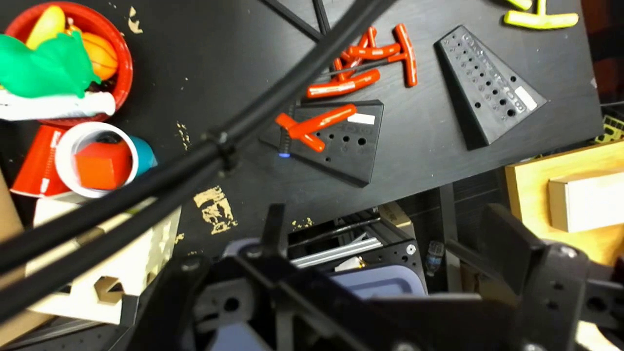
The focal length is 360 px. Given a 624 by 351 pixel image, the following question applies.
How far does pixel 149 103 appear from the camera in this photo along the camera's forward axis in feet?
1.903

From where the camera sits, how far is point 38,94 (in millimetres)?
473

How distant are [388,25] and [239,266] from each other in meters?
0.595

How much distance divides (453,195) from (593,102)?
81.3 cm

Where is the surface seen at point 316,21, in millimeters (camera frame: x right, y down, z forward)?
(2, -258, 596)

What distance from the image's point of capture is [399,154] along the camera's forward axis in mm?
638

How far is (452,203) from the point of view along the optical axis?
1.345m

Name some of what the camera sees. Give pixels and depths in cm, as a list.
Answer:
- bowl (126, 73): 52.0 cm
- block (103, 167): 45.7 cm

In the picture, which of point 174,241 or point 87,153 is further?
point 174,241

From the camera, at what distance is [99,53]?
19.38 inches

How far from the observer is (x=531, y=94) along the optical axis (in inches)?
23.98

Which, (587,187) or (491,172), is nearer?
(587,187)

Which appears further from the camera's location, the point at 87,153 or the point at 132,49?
the point at 132,49

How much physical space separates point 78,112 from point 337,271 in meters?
0.425

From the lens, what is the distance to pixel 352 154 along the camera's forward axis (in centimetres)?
59.6

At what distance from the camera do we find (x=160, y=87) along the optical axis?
57.9 cm

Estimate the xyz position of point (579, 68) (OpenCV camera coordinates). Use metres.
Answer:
(0.488, -0.197, 0.659)

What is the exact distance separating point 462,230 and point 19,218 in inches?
55.08
